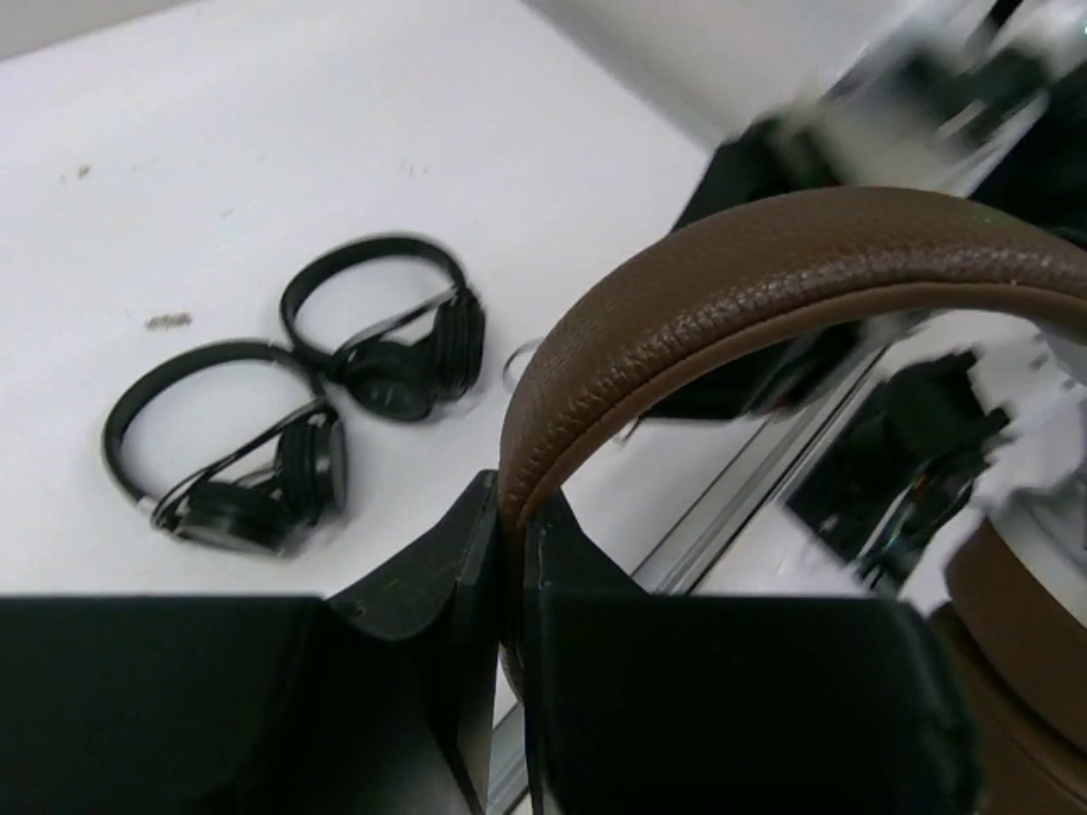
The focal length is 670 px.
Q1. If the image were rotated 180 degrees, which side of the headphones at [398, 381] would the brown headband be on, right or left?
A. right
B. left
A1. B

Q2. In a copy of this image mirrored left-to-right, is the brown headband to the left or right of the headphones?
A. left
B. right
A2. A

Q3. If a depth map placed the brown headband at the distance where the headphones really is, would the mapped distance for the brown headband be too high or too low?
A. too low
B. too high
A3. B

